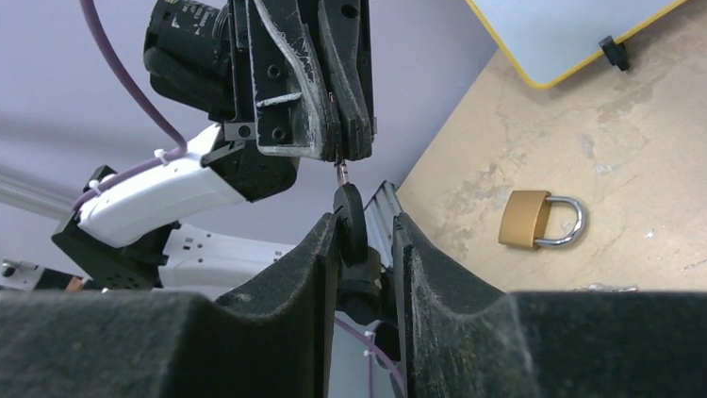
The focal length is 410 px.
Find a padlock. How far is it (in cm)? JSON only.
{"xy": [528, 208], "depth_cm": 45.9}
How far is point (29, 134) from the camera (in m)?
0.642
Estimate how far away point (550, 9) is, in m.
0.461
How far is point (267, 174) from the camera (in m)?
0.326
